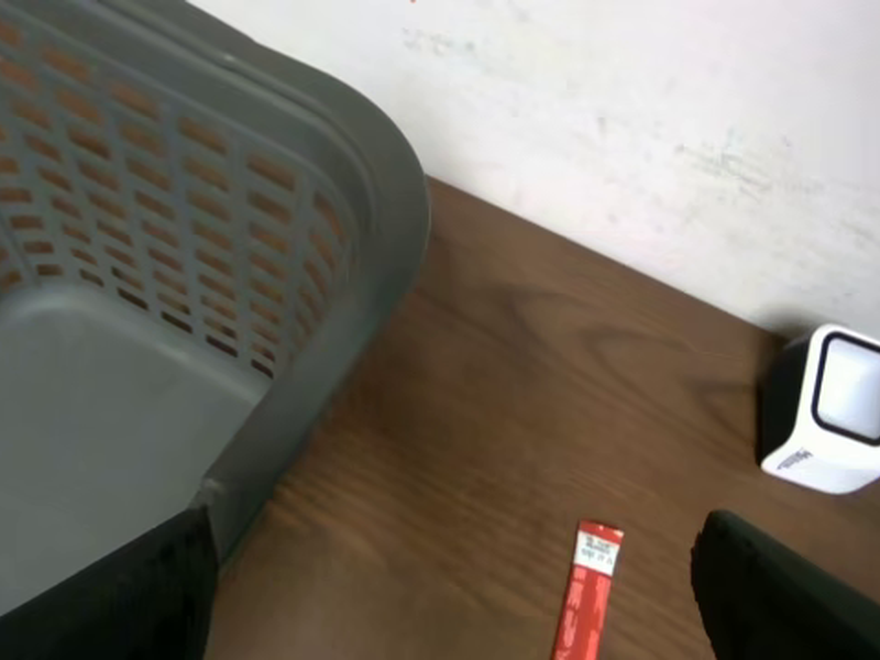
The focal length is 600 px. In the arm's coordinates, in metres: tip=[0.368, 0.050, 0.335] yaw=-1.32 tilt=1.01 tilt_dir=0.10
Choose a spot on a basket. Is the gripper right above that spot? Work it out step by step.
Basket: at (145, 198)
Going straight down, the gripper lands at: (322, 644)
Error right in the image ≈ -0.130 m
Error up in the image ≈ 0.206 m
Image right, in the arm's axes = (cos(yaw), sin(yaw)) = (cos(-1.32), sin(-1.32)) = (0.248, -0.969)
Image up, in the arm's axes = (-sin(yaw), cos(yaw)) = (0.969, 0.248)
Move = error right * image right + error up * image up = -0.130 * (0.248, -0.969) + 0.206 * (0.969, 0.248) = (0.167, 0.177) m
Target = tip + move = (0.368, 0.050) + (0.167, 0.177) = (0.535, 0.227) m
Distance to move = sqrt(0.167^2 + 0.177^2) = 0.243 m
Lined up (within 0.02 m)? 0.243 >= 0.02, so no
